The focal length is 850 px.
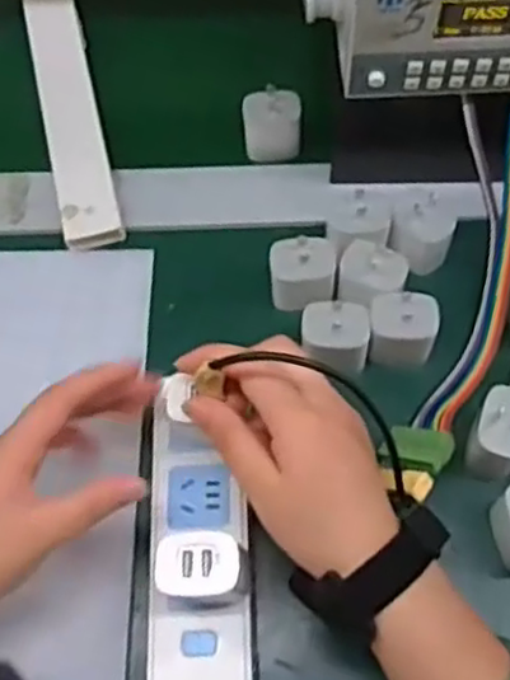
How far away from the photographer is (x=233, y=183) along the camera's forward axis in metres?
0.62

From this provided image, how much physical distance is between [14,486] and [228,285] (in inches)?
8.24

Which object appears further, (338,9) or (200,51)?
(200,51)

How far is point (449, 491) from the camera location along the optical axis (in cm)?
51.5

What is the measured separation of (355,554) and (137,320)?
0.22 metres

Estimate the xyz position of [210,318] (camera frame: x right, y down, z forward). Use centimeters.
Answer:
(-2.9, -1.5, 56.8)

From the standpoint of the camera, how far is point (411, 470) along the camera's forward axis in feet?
1.57

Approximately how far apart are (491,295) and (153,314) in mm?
220

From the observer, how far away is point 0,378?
0.55 m

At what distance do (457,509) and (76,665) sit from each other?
0.23 metres

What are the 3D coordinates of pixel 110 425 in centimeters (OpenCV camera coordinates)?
(-8.4, 4.8, 50.4)

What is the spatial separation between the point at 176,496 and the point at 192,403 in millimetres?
76

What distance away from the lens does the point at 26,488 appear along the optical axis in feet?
1.41

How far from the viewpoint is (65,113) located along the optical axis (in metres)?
0.60

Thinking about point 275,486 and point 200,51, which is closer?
point 275,486

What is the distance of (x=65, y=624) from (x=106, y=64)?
0.54 metres

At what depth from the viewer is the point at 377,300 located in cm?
51.0

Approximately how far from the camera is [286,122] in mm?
587

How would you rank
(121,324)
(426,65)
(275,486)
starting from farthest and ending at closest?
(121,324)
(426,65)
(275,486)

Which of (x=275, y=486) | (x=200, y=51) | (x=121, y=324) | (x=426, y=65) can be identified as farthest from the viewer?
(x=200, y=51)

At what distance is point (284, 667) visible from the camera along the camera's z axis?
0.48 meters

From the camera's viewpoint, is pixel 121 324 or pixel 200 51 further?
pixel 200 51

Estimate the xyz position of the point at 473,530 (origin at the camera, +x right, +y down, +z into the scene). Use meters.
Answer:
(0.128, 0.110, 0.508)
